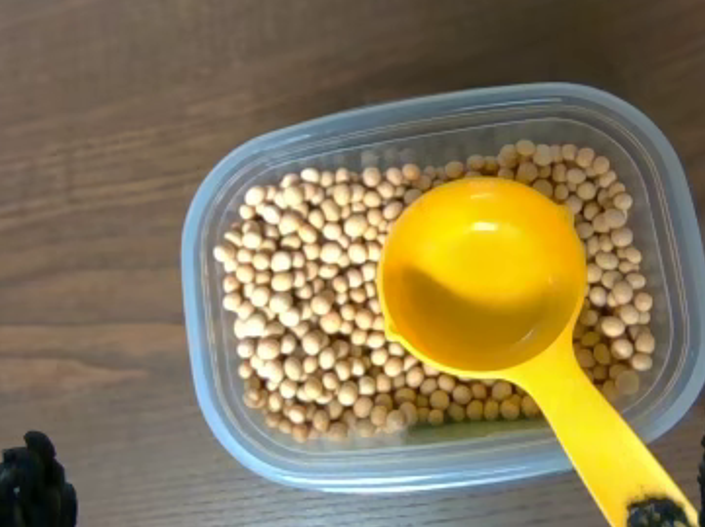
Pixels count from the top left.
How big is the sideways gap from the hand to the yellow scoop at pixel (483,260), and which way? Write numbers in words. Right four centimetres.
How far should I advance the hand so its fingertips are level with the yellow scoop at pixel (483,260)? Write numbers in words. Twelve centimetres.
